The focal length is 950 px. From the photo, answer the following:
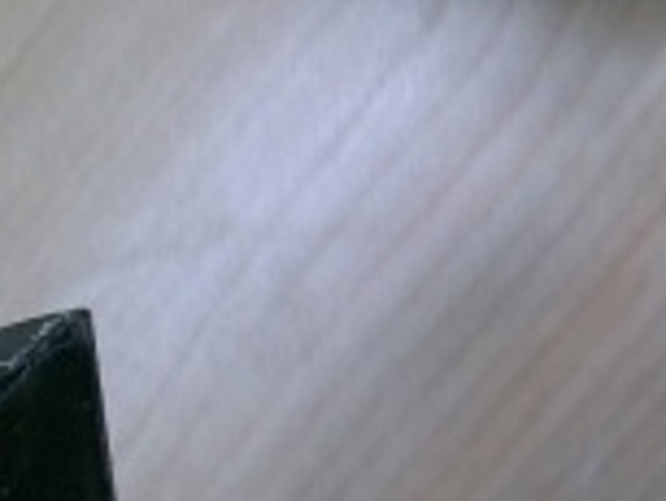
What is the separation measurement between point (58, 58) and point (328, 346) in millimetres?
66

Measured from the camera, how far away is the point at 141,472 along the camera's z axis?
17.4 cm

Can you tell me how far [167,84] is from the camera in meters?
0.17

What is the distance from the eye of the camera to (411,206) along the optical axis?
0.513ft

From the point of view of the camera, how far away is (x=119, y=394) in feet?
0.57

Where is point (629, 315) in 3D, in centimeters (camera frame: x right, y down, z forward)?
(4.8, 1.0, 14.8)

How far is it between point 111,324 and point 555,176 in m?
0.08

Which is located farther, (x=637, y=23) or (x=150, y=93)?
(x=150, y=93)

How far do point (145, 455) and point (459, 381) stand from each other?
59mm

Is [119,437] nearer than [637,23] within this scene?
No

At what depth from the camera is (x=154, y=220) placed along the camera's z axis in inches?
6.63

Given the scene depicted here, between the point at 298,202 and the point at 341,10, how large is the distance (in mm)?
32

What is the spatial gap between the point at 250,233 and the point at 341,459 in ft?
0.14

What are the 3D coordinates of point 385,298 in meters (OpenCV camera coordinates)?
(0.009, 0.008, 0.159)

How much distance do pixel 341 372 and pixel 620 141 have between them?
60mm

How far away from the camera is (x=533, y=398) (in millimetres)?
153

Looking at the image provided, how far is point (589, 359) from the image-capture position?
150 millimetres

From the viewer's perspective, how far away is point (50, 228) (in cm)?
17.4

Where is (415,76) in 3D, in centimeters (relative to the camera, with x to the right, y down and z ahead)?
(1.4, -2.8, 15.4)

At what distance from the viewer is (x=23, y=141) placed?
17.3cm
